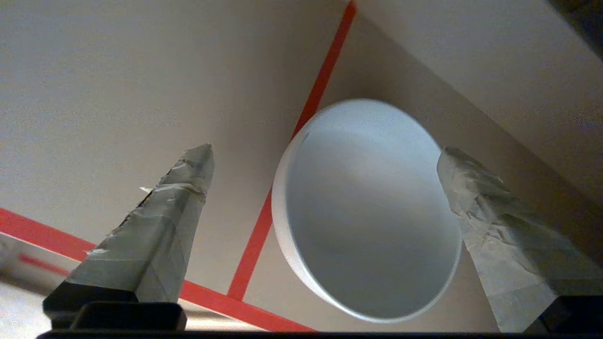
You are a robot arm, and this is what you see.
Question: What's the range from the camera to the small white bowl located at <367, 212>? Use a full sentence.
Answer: The camera's distance to the small white bowl located at <367, 212> comes out to 19.7 cm.

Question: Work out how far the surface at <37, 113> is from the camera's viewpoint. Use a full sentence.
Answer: Looking through the camera, the surface at <37, 113> is about 15.0 cm away.

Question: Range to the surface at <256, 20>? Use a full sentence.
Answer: The surface at <256, 20> is at a depth of 22.2 cm.

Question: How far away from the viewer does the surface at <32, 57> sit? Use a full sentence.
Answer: The surface at <32, 57> sits 15.5 cm from the camera.

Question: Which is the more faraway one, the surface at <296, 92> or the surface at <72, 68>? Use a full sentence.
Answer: Out of the surface at <296, 92> and the surface at <72, 68>, the one further from the camera is the surface at <296, 92>.

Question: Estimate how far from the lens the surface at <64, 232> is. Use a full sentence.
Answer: From the lens, the surface at <64, 232> is about 14.6 cm away.

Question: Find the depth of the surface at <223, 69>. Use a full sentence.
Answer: From the lens, the surface at <223, 69> is about 20.1 cm away.

